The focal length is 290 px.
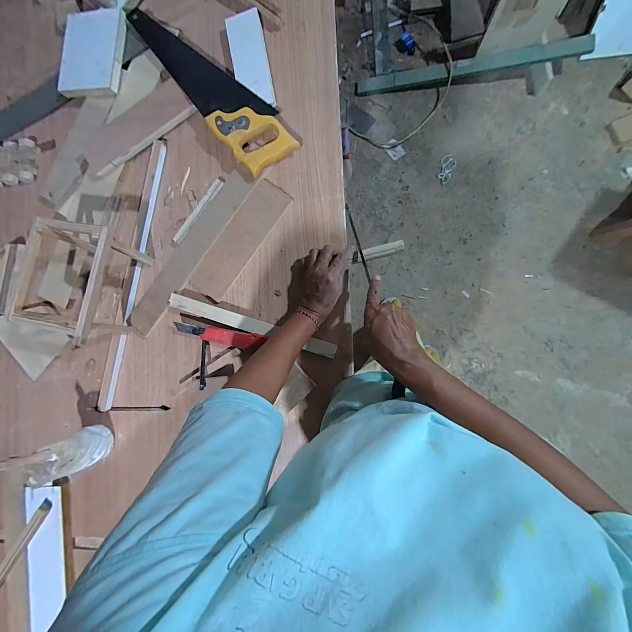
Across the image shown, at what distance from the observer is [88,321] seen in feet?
1.874

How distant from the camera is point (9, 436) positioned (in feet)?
1.911

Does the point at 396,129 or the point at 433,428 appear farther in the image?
the point at 396,129

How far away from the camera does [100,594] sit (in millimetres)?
152

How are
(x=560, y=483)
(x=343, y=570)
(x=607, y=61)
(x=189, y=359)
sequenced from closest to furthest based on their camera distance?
(x=343, y=570) → (x=560, y=483) → (x=189, y=359) → (x=607, y=61)

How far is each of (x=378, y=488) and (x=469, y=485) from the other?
0.075 meters

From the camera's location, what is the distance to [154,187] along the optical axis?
1.801ft

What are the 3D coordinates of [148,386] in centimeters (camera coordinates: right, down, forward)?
(-31.2, 13.1, 54.4)

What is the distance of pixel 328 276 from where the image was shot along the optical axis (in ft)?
1.473

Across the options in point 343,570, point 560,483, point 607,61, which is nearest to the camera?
point 343,570

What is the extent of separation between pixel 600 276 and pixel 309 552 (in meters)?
1.441

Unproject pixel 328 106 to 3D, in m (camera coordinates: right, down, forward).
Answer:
(0.021, -0.364, 0.512)

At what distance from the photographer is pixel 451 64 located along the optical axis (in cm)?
111.6

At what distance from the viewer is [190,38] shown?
553mm

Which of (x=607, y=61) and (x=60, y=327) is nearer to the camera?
(x=60, y=327)

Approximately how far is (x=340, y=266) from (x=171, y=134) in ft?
1.381

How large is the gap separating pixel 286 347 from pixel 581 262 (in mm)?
1267

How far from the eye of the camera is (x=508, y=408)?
112.6 cm

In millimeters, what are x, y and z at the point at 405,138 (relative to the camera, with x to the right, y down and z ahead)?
(368, -733, 1216)

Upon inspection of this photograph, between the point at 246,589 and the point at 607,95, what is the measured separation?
68.07 inches

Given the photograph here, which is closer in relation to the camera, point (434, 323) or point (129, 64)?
point (129, 64)

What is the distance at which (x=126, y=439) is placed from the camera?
0.550 m

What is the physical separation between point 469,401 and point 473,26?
1456 millimetres
